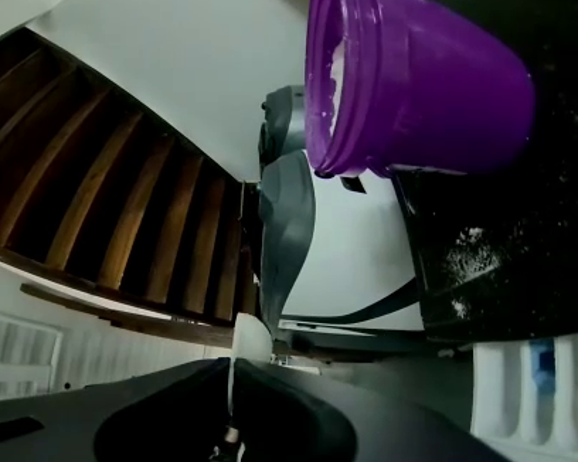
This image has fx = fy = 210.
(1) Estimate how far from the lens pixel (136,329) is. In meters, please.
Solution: 1.251 meters
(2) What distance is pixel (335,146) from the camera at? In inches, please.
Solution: 5.5 inches
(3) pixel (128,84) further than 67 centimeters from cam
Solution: yes
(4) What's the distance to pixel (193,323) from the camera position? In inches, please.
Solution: 53.7 inches
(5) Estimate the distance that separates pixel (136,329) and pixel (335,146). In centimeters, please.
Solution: 180.5 centimeters
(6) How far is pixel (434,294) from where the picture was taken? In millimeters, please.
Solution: 238 millimeters
